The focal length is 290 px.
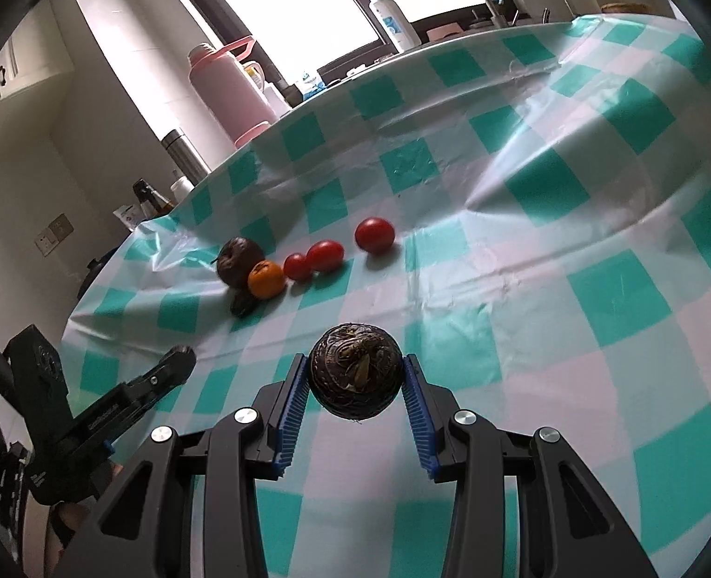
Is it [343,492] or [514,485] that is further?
[343,492]

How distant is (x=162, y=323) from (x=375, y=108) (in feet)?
1.274

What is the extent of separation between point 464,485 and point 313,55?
48.47 inches

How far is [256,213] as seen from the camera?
0.380m

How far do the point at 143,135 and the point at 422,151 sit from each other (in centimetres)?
82.5

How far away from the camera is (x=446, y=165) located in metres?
0.270

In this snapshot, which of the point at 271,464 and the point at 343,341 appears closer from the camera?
the point at 271,464

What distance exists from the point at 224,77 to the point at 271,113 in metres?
0.151

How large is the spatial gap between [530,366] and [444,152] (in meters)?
0.237

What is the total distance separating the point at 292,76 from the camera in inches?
34.40

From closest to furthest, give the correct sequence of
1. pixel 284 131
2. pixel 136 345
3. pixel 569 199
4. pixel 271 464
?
pixel 271 464 < pixel 569 199 < pixel 136 345 < pixel 284 131

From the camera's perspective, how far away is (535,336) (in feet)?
0.434

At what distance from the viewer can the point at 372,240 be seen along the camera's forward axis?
0.860 ft

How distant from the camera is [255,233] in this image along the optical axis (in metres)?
0.383

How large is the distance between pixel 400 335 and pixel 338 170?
0.763 feet

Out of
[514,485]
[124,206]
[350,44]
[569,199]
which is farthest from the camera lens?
[350,44]

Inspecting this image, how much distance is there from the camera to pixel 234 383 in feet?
0.793

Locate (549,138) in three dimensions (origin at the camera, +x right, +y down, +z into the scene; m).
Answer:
(0.165, -0.128, 0.178)

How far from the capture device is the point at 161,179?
2.171 ft

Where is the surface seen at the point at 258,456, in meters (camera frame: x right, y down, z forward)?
(-0.025, 0.044, 0.062)

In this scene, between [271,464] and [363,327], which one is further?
[363,327]

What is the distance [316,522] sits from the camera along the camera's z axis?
0.114 m

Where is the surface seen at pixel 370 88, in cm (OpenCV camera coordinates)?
(1.9, -25.9, 30.4)
